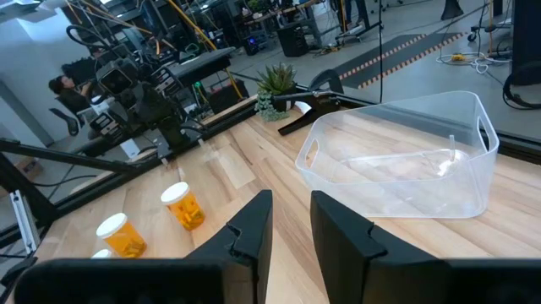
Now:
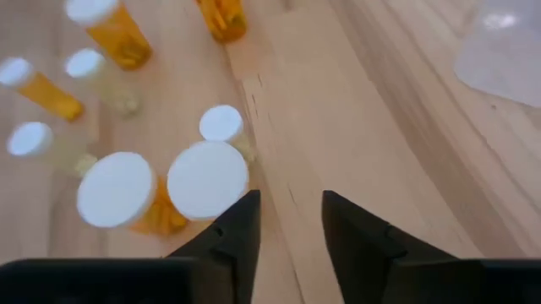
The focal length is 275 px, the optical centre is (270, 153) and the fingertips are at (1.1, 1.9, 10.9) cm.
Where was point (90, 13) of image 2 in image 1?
[108, 229]
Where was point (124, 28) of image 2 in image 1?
[129, 235]
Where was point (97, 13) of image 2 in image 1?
[112, 228]
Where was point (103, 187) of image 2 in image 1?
out of view
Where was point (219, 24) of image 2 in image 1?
[187, 219]
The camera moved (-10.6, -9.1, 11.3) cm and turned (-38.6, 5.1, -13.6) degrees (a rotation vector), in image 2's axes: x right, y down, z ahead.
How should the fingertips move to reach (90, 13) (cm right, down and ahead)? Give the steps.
Same point in image 1: (108, 229)
Lens distortion: small, but the parallax is too slight for a reliable depth
Depth ≈ 21.9 cm
Right of the camera ≈ -14.5 cm
Down from the camera ≈ -11.3 cm
From the fingertips = (right, down, depth) - fingertips = (-14.5, -11.3, 21.9) - (1.1, 1.9, 10.9) = (-15.6, -13.2, 11.0) cm
If I closed now, would that point be between the fingertips? no
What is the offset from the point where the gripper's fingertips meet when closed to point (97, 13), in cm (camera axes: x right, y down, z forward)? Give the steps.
Same point in image 1: (112, 228)
Lens distortion: small, but the parallax is too slight for a reliable depth
Depth ≈ 22.0 cm
Right of the camera ≈ -14.0 cm
Down from the camera ≈ -11.4 cm
From the fingertips = (right, down, depth) - fingertips = (-14.0, -11.4, 22.0) - (1.1, 1.9, 10.9) = (-15.1, -13.3, 11.1) cm
If I closed now, would that point be between the fingertips? no
